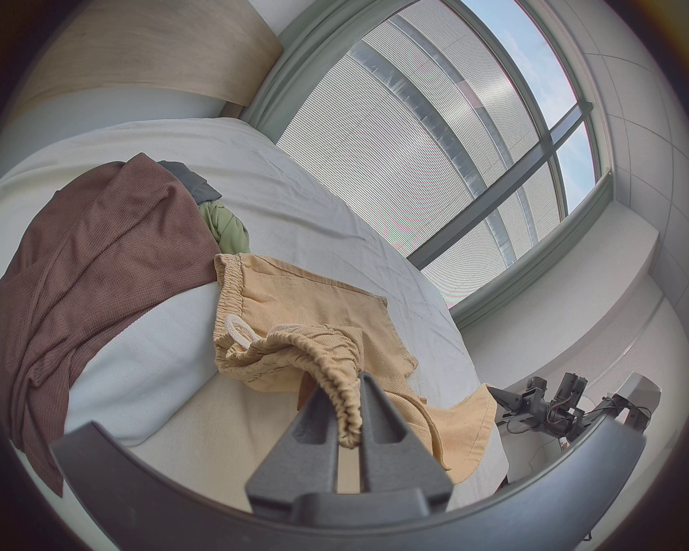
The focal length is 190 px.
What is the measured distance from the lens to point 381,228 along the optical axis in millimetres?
1292

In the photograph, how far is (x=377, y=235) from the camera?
44.16 inches

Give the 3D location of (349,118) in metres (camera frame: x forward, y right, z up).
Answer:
(0.839, 0.029, 0.881)

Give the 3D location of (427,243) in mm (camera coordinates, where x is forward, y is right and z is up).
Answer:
(1350, 649, 261)

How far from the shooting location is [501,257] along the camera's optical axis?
1.312 meters

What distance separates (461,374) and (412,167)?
117.8cm

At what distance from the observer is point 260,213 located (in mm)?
401

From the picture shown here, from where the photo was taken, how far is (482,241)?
124.1 centimetres

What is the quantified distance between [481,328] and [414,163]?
5.186 ft

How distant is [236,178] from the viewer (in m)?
0.412

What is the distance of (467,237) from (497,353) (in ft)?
3.433

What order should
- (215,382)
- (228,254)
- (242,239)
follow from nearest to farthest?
1. (215,382)
2. (228,254)
3. (242,239)

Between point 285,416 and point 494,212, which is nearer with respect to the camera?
point 285,416

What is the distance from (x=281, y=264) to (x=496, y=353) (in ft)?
6.075

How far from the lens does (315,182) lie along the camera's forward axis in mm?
927

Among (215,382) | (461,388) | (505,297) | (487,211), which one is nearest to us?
(215,382)

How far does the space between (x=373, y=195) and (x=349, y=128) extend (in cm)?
43.7

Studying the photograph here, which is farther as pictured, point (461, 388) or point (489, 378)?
point (489, 378)

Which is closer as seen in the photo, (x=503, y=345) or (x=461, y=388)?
(x=461, y=388)

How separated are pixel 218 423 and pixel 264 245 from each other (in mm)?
306

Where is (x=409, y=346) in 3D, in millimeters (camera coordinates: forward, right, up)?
(520, 197, -211)

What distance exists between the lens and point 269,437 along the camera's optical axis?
0.155 meters

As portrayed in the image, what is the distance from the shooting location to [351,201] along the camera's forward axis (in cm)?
116.2
